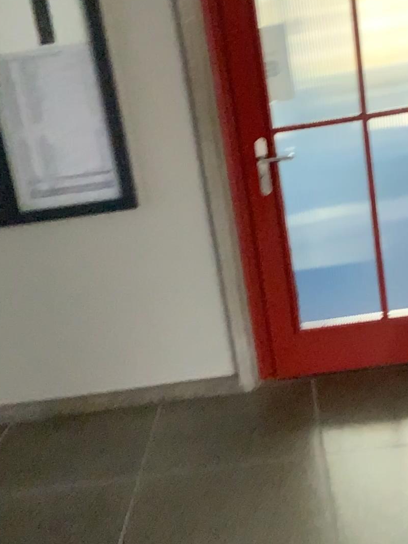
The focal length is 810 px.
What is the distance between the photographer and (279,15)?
3.20 meters

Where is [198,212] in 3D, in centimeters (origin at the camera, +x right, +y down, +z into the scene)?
(-2, -25, 338)

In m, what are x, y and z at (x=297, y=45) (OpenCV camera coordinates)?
(0.38, -0.91, 3.23)

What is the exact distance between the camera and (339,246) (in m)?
3.40

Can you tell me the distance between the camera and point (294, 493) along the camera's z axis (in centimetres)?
268

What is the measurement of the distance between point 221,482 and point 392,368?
1.06 m

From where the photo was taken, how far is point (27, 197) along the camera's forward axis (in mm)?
3407

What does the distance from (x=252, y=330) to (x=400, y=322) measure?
645 mm

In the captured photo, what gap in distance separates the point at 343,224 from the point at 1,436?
1711 millimetres

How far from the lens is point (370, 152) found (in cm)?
330

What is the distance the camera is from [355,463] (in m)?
2.79

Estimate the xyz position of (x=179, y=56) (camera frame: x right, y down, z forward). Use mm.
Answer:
(-95, -852, 3214)

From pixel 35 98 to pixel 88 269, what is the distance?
74cm

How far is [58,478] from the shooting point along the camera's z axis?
3.05 m

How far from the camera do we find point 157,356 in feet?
11.6

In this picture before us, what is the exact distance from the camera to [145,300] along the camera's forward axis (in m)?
3.49
